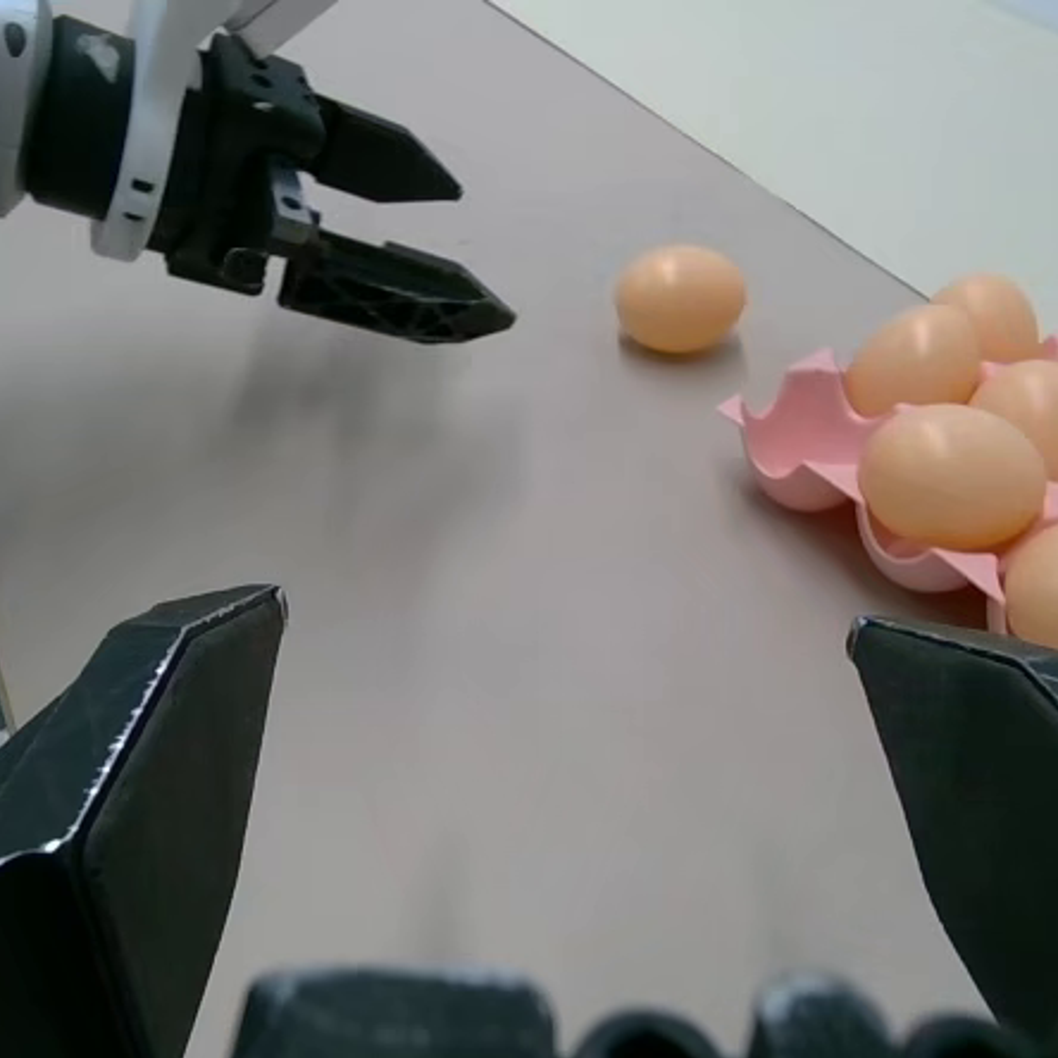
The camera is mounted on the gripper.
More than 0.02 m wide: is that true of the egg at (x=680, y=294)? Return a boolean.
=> True
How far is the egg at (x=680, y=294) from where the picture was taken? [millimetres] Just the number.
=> 335
